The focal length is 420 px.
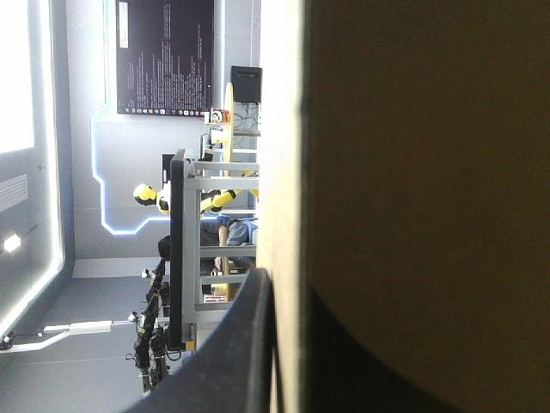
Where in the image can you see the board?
(430, 215)

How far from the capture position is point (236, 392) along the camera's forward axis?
6.3 centimetres

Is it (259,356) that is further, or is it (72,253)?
(72,253)

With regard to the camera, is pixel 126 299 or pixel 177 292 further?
pixel 126 299

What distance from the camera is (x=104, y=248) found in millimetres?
5265

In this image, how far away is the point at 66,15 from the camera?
16.180 ft

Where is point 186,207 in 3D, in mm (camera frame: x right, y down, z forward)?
(-324, 86, 1624)

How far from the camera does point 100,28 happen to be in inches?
196.16

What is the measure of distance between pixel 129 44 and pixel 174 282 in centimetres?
415.8

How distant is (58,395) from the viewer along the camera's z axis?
322.0cm

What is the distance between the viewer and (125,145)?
5.149 meters

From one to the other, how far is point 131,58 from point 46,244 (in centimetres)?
231.5

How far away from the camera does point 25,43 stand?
171.06 inches

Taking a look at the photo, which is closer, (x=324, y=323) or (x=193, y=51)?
(x=324, y=323)

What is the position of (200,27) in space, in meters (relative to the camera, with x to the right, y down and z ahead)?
(-0.857, -1.900, 5.152)

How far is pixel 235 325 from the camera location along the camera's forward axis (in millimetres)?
85

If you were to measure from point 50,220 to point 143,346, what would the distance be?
3.465 meters

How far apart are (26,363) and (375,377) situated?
4.256 m
